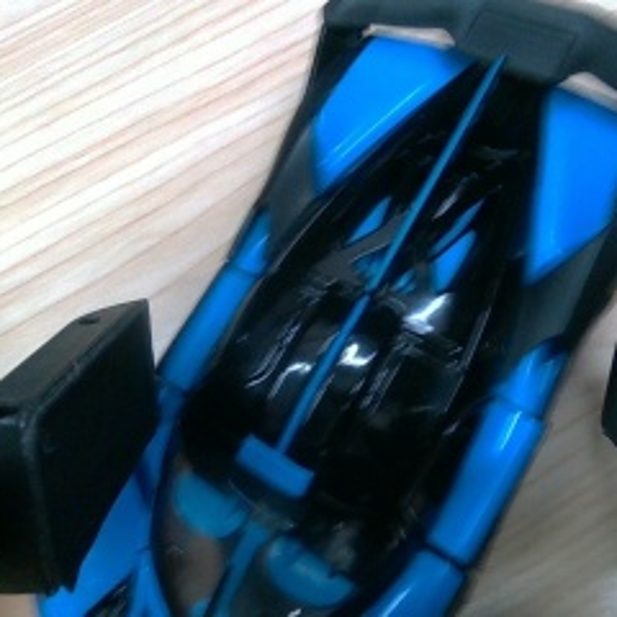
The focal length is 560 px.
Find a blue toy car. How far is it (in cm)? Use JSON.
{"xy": [469, 188], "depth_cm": 8.4}
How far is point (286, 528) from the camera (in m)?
0.079
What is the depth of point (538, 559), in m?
0.102
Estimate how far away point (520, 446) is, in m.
0.077
